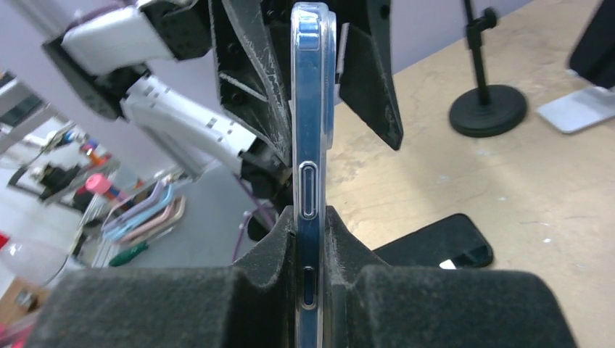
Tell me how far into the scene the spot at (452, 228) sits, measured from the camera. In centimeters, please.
It's roughly 39.2 centimeters from the lens.
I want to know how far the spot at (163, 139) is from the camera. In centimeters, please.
Its depth is about 73.5 centimeters.
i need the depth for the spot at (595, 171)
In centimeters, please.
The camera is 36.6 centimeters from the spot at (595, 171).
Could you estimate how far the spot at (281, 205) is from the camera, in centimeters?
Estimated at 51.2 centimeters.
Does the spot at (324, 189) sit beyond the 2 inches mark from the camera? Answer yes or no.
Yes.
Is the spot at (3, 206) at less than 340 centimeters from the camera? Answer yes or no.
Yes.
